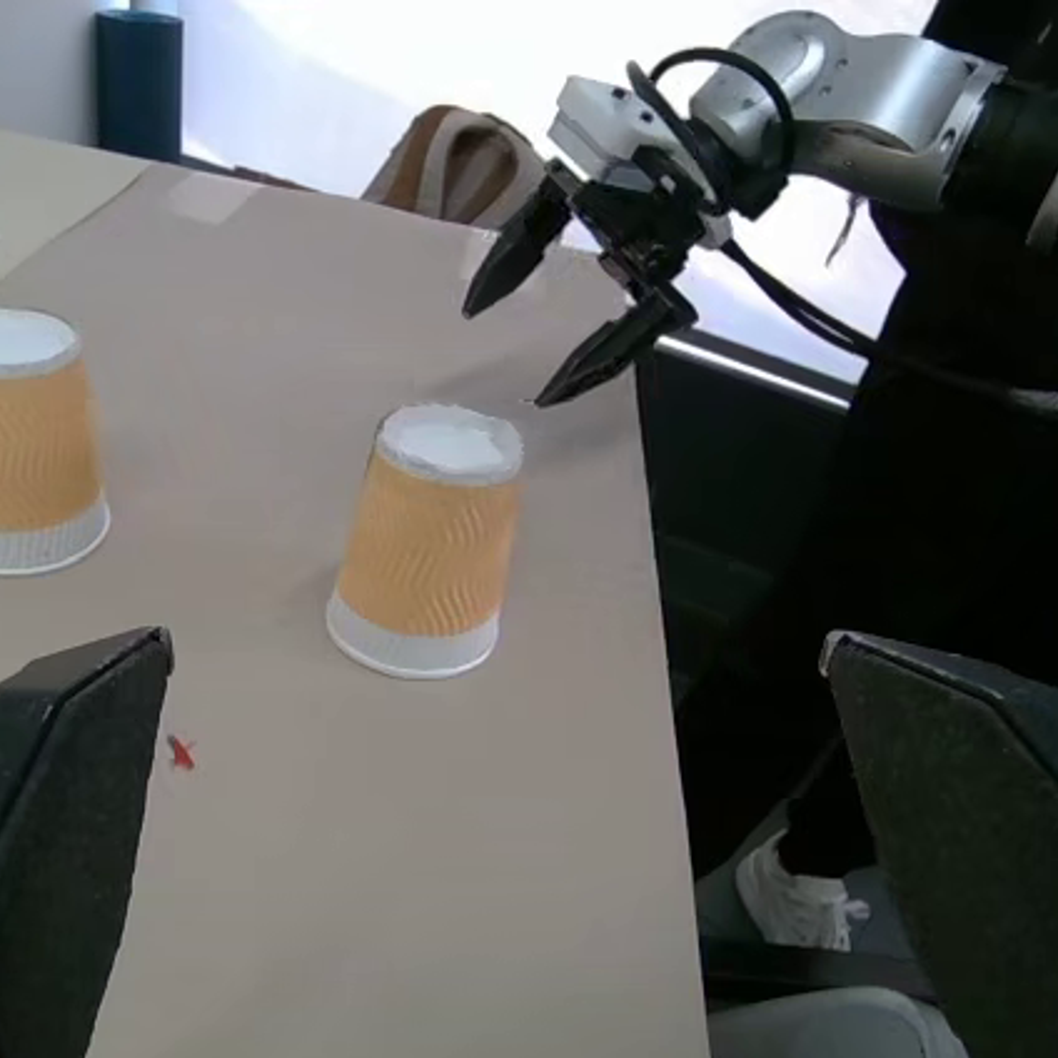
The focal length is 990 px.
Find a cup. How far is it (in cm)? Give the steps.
Position in the image: (18, 505)
Opposite edges: (17, 310), (17, 575)
Span in pixels = 575 − 310 = 265 px
True span ≈ 9.9 cm
Depth = focal length × true span ÷ span in pixels = 990 × 9.9 ÷ 265 = 37.0 cm
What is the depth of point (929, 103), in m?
0.400
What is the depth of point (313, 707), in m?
0.344
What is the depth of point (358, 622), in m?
0.365
